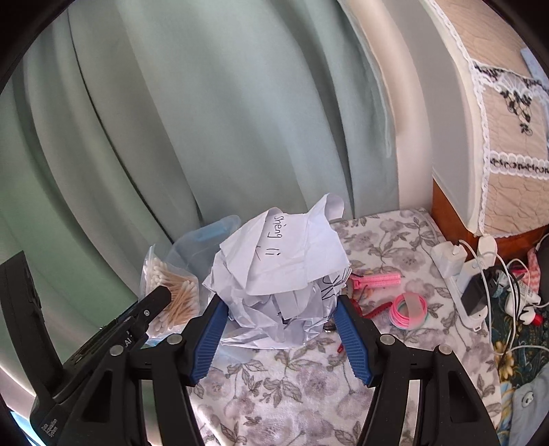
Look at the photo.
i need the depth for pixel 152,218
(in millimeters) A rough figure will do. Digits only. 463
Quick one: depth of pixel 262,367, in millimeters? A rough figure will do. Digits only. 347
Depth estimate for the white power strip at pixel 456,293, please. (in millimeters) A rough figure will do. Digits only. 264
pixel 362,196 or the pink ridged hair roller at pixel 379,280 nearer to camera pink ridged hair roller at pixel 379,280
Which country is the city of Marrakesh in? Marrakesh is in Morocco.
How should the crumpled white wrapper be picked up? Pinch a fold gently.
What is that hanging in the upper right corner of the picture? It is a piece of white lacy fabric with a dark pattern on it.
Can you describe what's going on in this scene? A black gripper is reaching toward a crumpled white plastic wrapper on a surface with a grey and white floral pattern. Pink and red items lie just beyond it, and white plugs and cables are over on the right. Pale grey-green curtains hang behind, with a piece of lace at the upper right.
